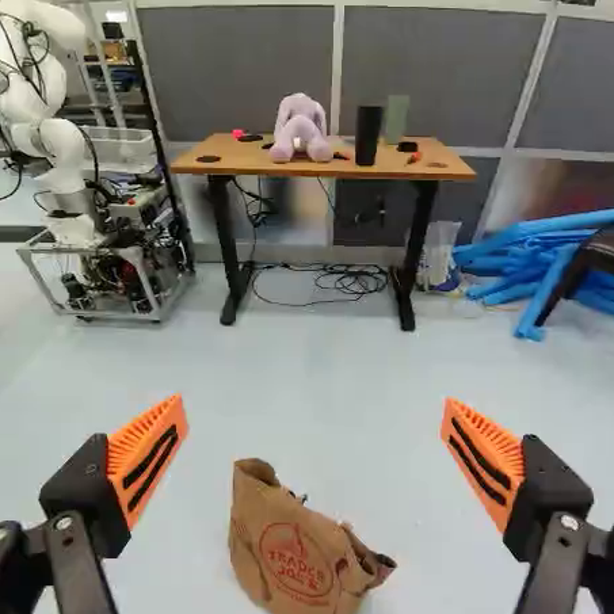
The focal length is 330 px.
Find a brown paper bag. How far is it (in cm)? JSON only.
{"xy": [300, 555], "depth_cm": 69.5}
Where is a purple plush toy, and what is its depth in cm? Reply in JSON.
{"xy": [301, 130], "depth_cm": 113.4}
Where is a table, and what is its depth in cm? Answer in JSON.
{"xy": [221, 159], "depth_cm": 121.2}
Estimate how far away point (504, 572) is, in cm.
83.3
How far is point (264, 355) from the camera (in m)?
1.426
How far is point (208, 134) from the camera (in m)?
1.618
